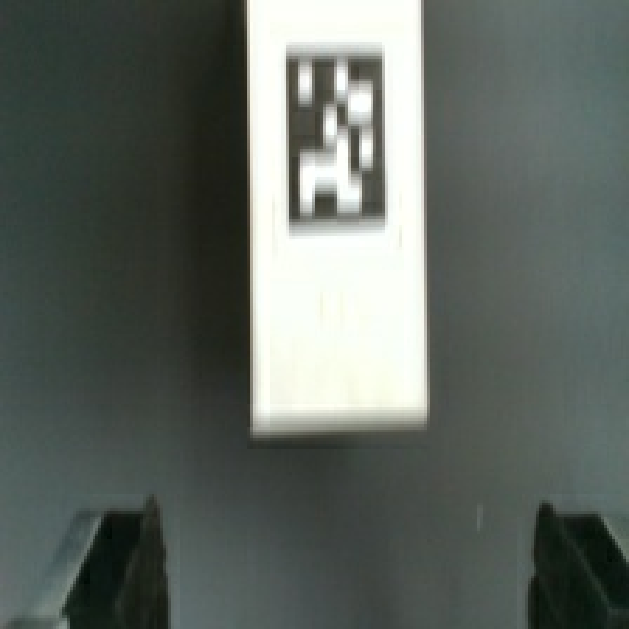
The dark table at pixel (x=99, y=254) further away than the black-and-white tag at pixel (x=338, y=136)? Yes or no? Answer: yes
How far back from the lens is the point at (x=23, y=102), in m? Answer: 0.12 meters
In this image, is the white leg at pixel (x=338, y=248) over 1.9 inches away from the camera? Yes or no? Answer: yes
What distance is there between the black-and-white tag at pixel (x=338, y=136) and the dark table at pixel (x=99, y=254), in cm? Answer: 7 centimeters
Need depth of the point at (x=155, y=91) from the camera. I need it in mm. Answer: 121 millimeters
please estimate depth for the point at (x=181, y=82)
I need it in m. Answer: 0.12 meters
